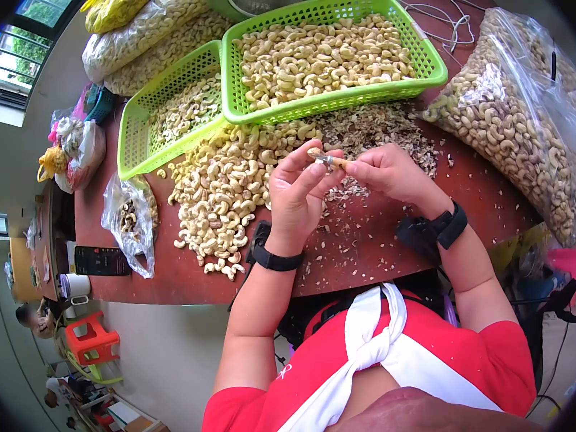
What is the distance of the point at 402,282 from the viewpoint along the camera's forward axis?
0.358 metres

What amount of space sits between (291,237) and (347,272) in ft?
0.395

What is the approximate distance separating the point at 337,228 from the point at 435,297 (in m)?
0.262

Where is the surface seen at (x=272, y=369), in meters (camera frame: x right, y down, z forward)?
(-0.021, 0.205, 0.243)

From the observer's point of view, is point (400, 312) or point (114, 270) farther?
point (114, 270)

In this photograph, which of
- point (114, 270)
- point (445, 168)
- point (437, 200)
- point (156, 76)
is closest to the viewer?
point (437, 200)

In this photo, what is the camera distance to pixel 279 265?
282mm

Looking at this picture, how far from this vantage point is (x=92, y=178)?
21.75 inches

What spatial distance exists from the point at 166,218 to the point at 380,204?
0.422 m

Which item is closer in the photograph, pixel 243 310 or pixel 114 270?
pixel 243 310

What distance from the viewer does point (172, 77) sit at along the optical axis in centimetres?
39.5

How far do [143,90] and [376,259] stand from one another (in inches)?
24.99

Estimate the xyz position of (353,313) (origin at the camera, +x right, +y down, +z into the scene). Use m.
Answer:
(0.089, 0.131, 0.270)

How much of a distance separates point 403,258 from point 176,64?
23.73 inches

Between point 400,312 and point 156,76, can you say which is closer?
point 400,312

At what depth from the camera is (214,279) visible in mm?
386

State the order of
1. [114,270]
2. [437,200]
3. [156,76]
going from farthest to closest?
[114,270] → [156,76] → [437,200]

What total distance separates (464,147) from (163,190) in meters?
0.605

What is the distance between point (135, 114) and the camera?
43.7 cm

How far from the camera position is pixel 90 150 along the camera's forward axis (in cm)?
46.0

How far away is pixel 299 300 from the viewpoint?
0.410 meters

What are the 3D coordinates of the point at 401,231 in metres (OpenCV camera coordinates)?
(0.153, 0.021, 0.271)

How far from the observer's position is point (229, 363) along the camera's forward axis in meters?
0.241
